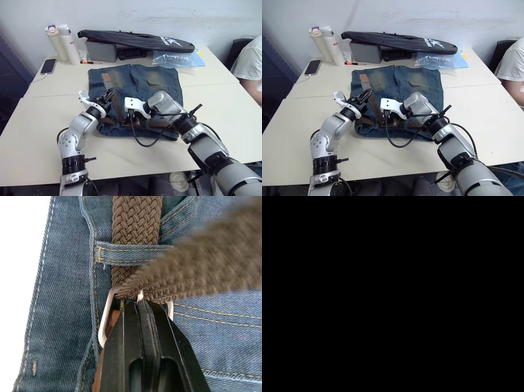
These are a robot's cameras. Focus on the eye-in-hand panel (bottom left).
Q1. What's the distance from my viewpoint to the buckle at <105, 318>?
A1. It's 9.5 cm away.

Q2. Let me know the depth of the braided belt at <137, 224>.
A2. Depth: 10.8 cm.

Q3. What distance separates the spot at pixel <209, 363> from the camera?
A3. About 10.9 cm.

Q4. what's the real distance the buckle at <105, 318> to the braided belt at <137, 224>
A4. Estimated: 6.5 cm.

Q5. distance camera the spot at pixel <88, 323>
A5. The camera is 11.0 cm from the spot at pixel <88, 323>.

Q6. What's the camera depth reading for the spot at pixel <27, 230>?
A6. The depth is 13.0 cm.

